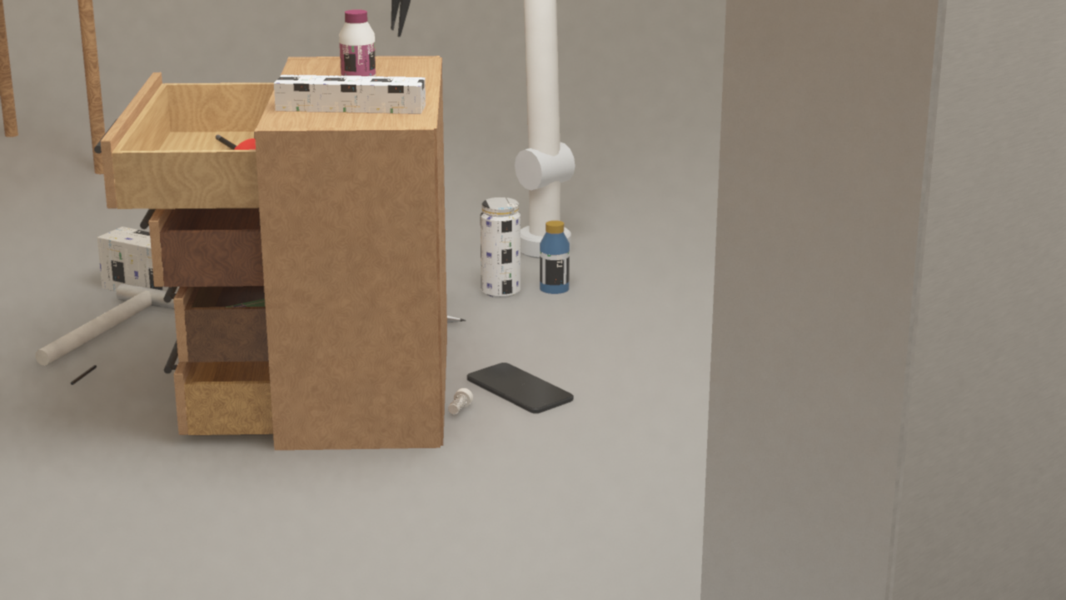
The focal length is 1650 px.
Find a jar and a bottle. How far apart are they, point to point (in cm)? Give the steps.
Jar: at (500, 247), depth ~ 263.9 cm
Bottle: at (555, 259), depth ~ 267.2 cm
Gap in the image plane ~ 8.9 cm
Depth gap = 267.2 - 263.9 = 3.3 cm
Distance = sqrt(gap in the image plane**2 + depth gap**2) = sqrt(8.9**2 + 3.3**2) = 9.5 cm
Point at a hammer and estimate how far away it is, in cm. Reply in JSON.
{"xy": [105, 321], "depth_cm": 252.7}
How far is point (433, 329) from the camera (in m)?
2.108
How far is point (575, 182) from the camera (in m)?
3.263
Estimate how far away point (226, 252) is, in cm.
208.4
